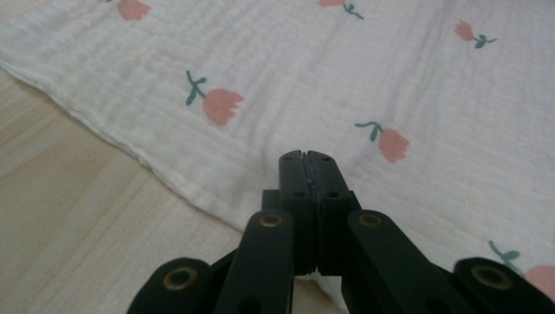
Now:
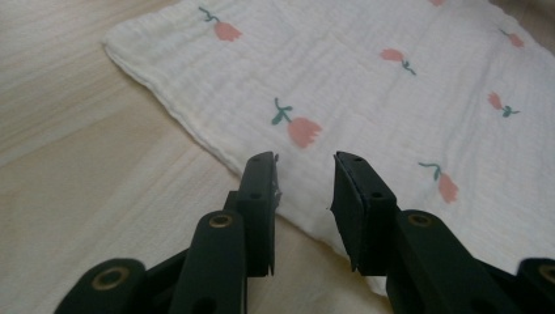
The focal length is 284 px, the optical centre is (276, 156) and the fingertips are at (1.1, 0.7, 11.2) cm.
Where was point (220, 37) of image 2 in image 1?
[125, 17]
